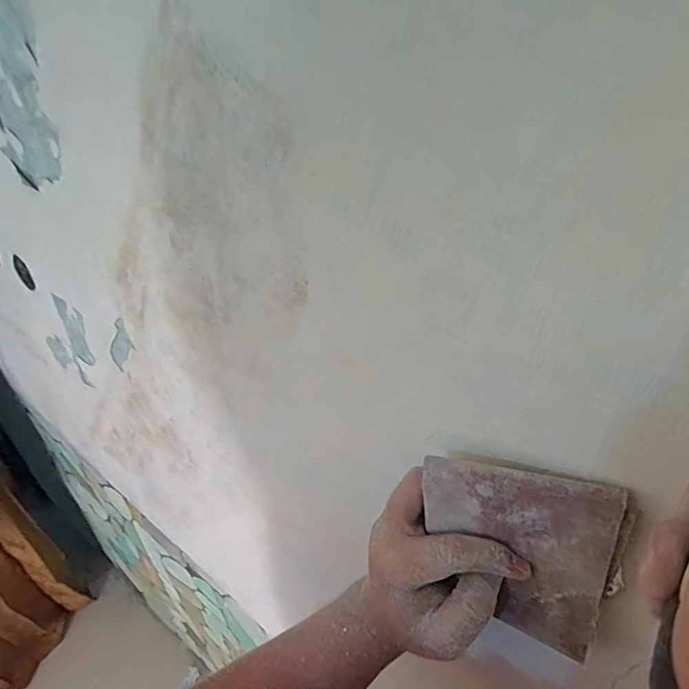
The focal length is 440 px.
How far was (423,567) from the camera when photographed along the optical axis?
0.831 feet

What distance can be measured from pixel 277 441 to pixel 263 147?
10.31 inches

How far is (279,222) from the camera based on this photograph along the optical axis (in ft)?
0.916

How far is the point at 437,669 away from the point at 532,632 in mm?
564

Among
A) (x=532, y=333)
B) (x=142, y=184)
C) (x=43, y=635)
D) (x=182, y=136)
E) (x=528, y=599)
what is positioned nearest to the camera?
(x=532, y=333)

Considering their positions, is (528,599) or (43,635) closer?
(528,599)

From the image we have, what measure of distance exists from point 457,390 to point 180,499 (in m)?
0.627

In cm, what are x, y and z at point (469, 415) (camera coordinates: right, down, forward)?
(7.4, 4.2, 25.7)

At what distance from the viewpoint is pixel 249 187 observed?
28.1cm

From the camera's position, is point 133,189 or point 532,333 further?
point 133,189

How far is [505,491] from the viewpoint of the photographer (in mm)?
237

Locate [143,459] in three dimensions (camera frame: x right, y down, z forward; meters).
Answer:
(-0.342, 0.197, 0.743)

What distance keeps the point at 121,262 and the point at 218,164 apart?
0.680 ft

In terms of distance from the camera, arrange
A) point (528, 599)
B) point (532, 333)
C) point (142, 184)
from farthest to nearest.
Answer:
point (142, 184) > point (528, 599) > point (532, 333)

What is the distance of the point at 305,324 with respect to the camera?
0.315 metres

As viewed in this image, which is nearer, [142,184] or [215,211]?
[215,211]

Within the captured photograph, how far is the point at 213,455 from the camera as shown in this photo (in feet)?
1.754

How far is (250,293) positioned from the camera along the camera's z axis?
1.097ft

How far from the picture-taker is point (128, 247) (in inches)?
16.41

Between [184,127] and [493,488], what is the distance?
0.977 feet

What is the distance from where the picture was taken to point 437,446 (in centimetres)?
28.3

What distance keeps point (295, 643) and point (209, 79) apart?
1.279 feet

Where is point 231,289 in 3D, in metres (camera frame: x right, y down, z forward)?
(-0.090, -0.044, 0.346)
